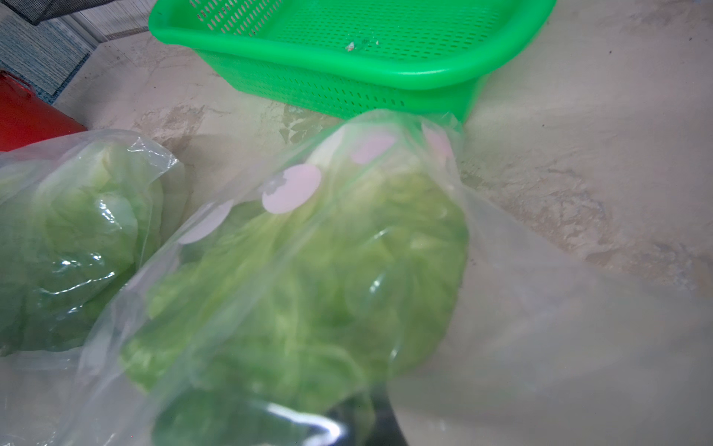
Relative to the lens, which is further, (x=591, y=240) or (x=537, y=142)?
(x=537, y=142)

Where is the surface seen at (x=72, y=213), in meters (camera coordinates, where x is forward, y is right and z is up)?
(0.194, -0.218, 0.005)

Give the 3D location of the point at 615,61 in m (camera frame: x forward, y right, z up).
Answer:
(0.217, 0.229, 0.129)

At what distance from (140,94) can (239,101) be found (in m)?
0.224

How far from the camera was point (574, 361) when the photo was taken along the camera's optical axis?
147 mm

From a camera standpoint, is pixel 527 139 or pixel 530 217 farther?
pixel 527 139

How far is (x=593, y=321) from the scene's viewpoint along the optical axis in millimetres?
152

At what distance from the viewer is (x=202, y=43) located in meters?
0.222

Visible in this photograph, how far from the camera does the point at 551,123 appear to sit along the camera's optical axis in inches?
8.22

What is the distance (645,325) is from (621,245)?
46mm

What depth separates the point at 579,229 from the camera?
0.174 meters

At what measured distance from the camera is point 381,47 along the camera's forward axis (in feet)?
0.974

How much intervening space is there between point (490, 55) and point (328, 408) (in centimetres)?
16.8

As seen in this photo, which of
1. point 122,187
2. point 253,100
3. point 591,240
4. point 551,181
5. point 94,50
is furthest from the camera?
point 94,50

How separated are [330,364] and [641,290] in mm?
193

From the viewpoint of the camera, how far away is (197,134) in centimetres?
32.9

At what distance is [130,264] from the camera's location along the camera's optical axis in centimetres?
19.5

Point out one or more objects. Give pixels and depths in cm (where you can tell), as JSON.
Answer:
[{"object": "chinese cabbages", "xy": [308, 289]}, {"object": "green basket", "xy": [385, 73], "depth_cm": 15.3}]
